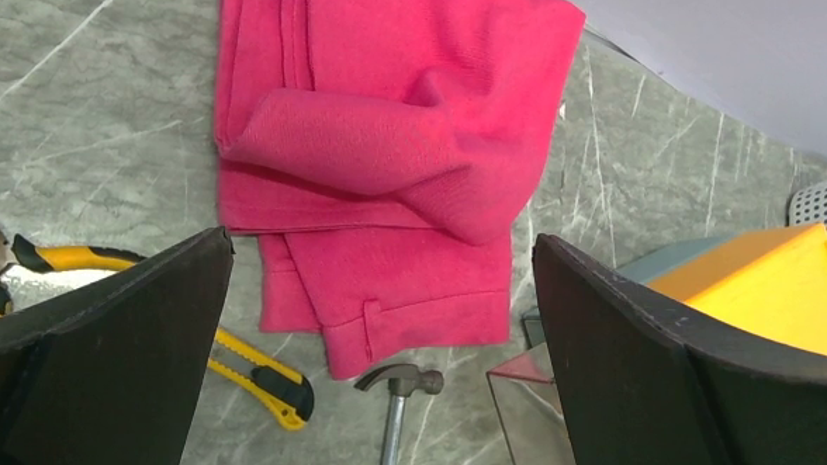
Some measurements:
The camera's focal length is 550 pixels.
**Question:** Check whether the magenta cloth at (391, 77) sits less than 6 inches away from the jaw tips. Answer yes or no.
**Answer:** No

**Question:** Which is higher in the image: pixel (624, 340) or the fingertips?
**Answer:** The fingertips

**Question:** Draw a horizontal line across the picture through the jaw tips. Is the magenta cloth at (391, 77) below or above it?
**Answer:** Above

